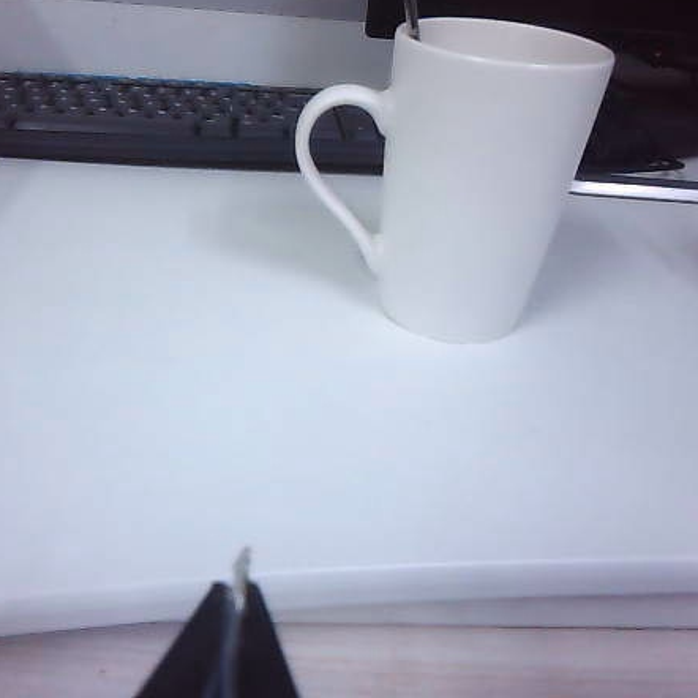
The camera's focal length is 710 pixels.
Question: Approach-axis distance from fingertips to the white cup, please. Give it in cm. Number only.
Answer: 20.5

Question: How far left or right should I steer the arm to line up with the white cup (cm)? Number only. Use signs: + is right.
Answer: 7.5

